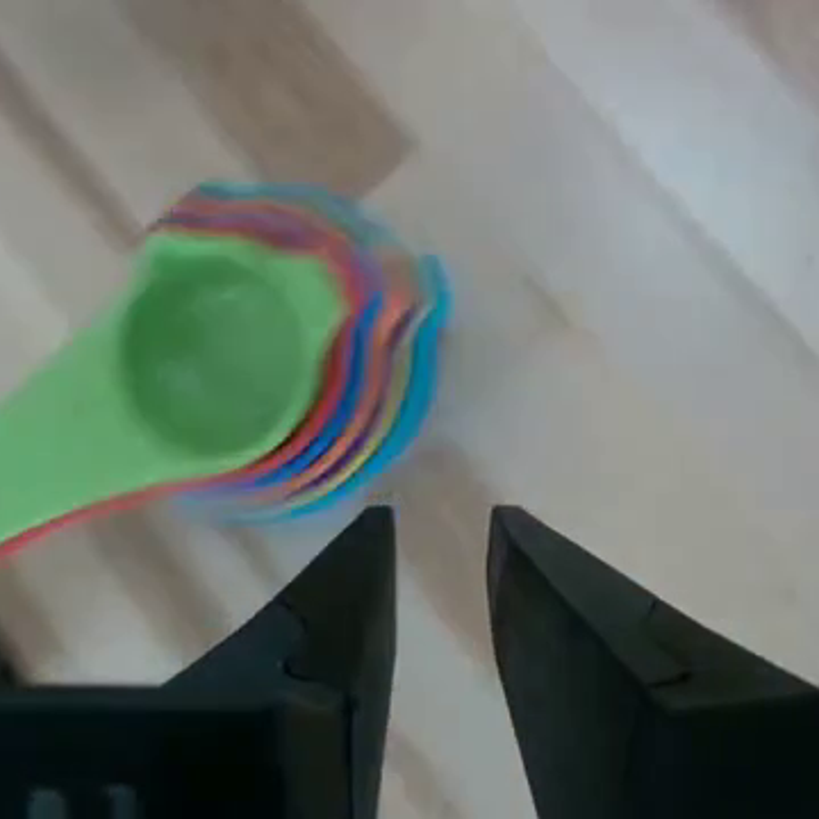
Does aligning the hand with the green measuring cup involve moving right?
A. No
B. Yes
-> A. No
Camera-to-green measuring cup range?
A. 0.102 m
B. 0.179 m
-> B. 0.179 m
